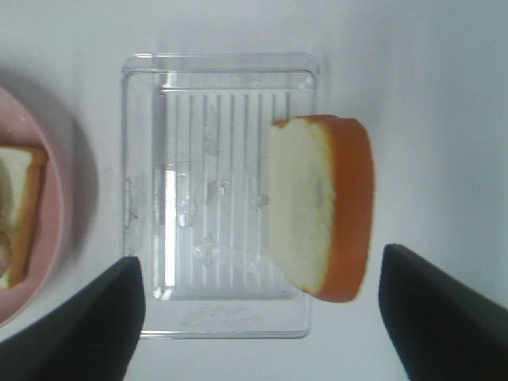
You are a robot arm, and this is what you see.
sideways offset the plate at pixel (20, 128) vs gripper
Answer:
From here, 7.0 in left.
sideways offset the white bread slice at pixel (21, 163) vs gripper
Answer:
From here, 6.7 in left.
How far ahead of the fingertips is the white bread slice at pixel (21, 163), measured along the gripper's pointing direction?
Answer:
Around 7.3 in forward.
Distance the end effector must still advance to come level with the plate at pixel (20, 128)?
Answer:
That'd be 8.2 in.
